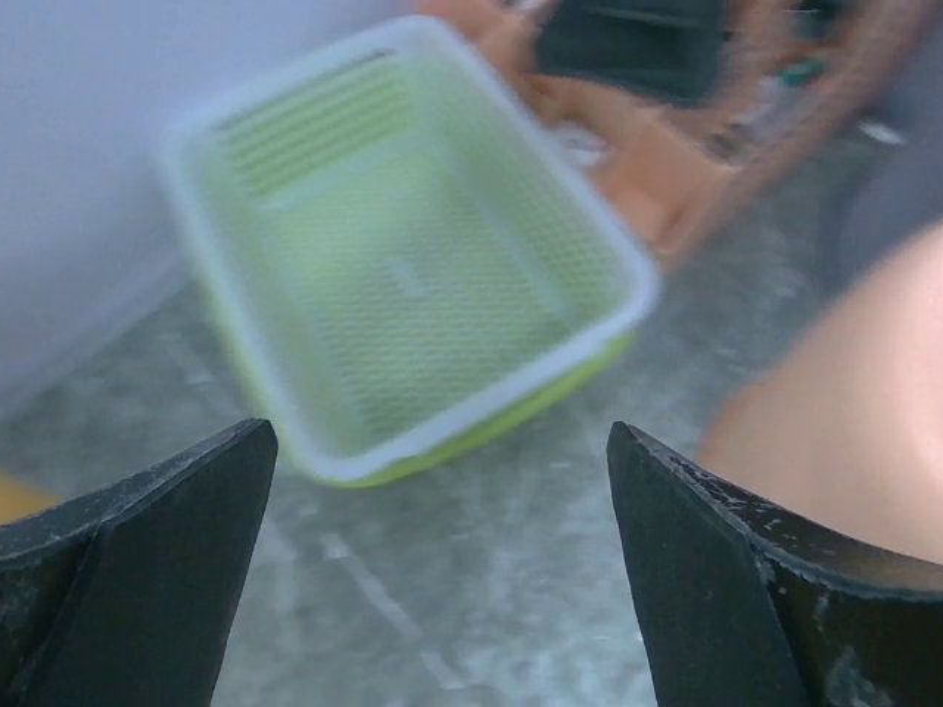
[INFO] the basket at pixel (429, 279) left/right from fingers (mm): left 28
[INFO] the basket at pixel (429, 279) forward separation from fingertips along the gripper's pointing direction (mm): 314
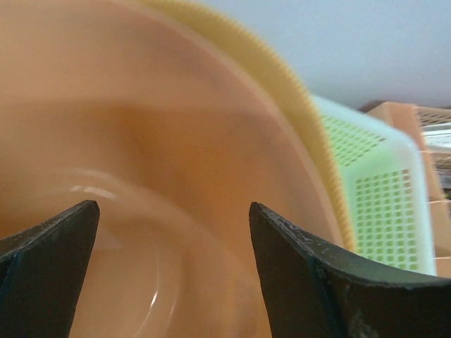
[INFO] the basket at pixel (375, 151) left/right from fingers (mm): right 294
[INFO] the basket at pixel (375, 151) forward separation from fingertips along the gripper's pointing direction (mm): 235
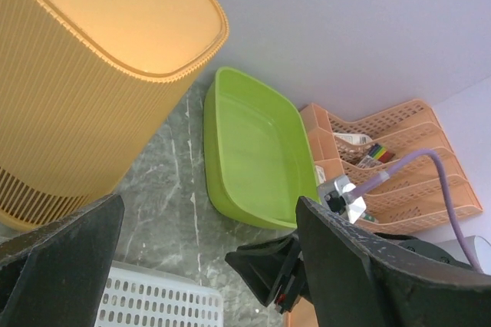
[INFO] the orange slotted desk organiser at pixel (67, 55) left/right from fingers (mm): left 101
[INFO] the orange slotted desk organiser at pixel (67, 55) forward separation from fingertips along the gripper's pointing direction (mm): 118
